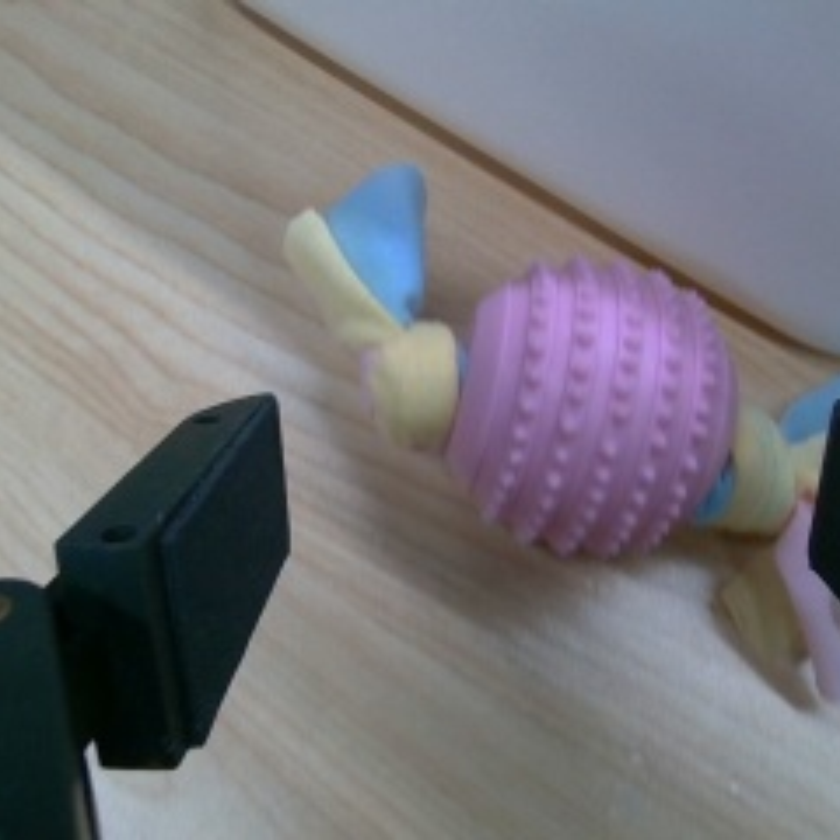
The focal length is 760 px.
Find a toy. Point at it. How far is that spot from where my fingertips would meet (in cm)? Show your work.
Where the fingertips would meet: at (545, 464), depth ≈ 11.2 cm
Toy: at (582, 414), depth ≈ 12.3 cm
Ahead = object depth - fingertip depth = 12.3 - 11.2 = 1.1 cm
Right of the fingertips ≈ 0.7 cm
Down from the fingertips ≈ -0.7 cm
Distance = √(ahead² + right² + down²) = √(1.1² + 0.7² + (-0.7)²) = 1.5 cm
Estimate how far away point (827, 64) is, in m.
0.125
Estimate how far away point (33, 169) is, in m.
0.198
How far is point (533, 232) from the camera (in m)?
0.203
